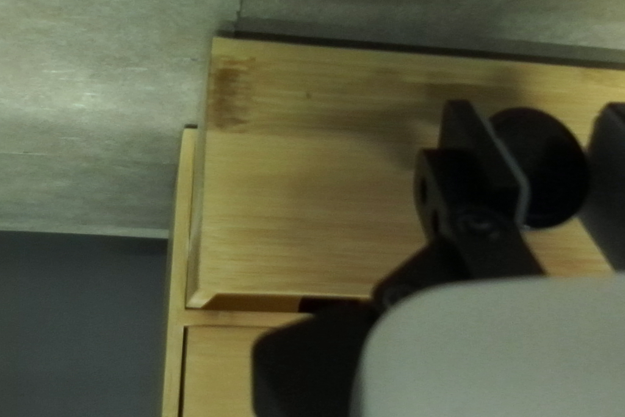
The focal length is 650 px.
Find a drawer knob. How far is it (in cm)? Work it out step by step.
Pixel: (552, 158)
Edge pixels: (527, 107), (565, 220)
Size in pixels = sqrt((565 - 527)^2 + (220 - 107)^2) = 119 px
Physical size: about 2.9 cm
Depth = focal length * physical size / size in pixels = 650 * 2.9 / 119 = 15.8 cm
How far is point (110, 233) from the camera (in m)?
0.621
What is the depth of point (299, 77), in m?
0.177
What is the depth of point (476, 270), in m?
0.103
